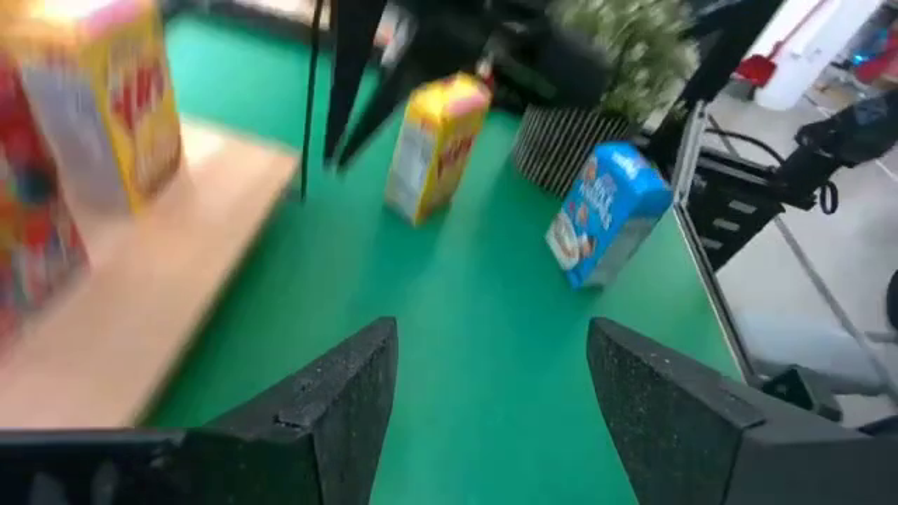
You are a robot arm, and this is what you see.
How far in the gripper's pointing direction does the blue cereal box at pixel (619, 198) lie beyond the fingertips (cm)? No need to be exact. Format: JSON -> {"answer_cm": 29}
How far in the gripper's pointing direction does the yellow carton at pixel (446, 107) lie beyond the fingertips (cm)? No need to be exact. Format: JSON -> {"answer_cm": 30}
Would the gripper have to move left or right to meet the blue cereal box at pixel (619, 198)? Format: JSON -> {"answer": "right"}
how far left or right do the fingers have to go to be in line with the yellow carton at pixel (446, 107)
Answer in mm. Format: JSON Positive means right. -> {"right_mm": -16}
